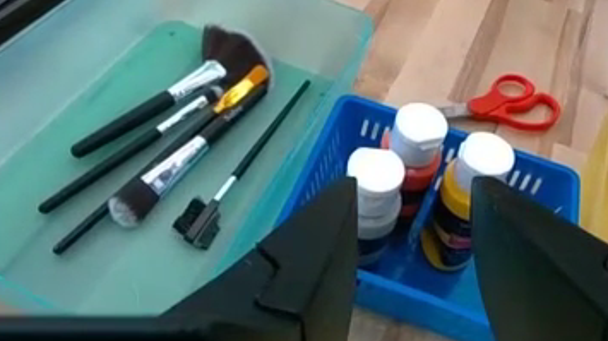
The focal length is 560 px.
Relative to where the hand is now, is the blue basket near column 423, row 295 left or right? right
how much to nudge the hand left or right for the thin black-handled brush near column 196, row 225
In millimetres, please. left 111 mm
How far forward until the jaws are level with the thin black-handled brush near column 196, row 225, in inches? around 7.3 in
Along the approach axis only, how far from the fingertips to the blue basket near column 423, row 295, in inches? around 4.8 in
